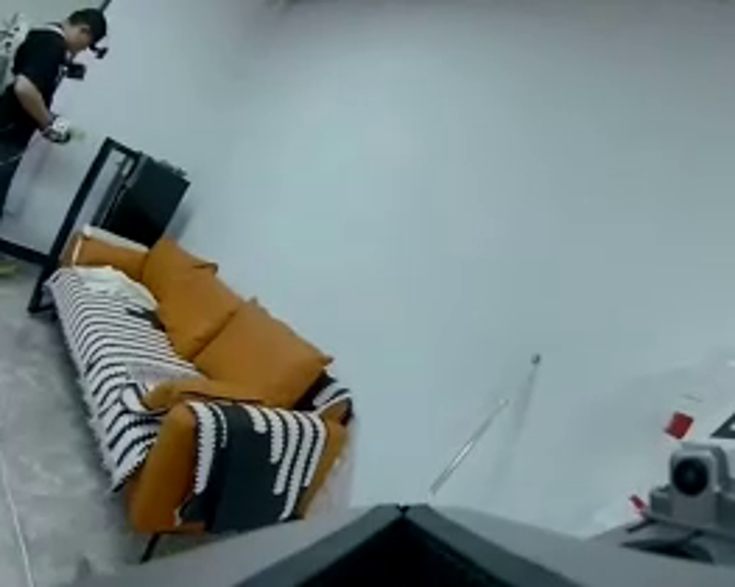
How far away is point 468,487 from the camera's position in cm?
123.2

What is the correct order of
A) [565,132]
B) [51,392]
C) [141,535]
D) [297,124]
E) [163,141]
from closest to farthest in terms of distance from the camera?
[141,535] < [565,132] < [51,392] < [297,124] < [163,141]

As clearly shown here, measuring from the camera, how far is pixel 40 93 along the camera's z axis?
1770mm

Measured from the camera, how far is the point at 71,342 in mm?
1555

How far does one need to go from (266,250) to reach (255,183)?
0.511 m

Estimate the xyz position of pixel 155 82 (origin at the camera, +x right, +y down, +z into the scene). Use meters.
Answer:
(-1.494, -1.478, 2.661)

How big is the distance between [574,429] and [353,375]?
82.4cm

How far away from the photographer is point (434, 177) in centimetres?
165.5

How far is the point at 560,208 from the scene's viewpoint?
1.316 m

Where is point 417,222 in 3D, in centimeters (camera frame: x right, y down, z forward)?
(19.6, -28.1, 164.1)

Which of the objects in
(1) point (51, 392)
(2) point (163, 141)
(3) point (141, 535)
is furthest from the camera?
(2) point (163, 141)

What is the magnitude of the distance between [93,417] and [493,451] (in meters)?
1.260

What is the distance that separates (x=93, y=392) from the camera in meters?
1.267

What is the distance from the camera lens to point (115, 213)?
2.343 metres

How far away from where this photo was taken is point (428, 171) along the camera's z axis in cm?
168.3

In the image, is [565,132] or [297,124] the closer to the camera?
[565,132]

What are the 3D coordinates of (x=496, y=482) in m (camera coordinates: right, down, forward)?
(0.388, 0.577, 1.189)

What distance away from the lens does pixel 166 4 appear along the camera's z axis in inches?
99.84

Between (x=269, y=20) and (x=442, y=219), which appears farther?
(x=269, y=20)

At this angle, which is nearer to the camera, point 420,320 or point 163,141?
point 420,320

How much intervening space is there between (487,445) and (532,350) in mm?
328

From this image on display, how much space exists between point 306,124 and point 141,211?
1.150 metres

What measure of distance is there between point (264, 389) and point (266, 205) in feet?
3.877
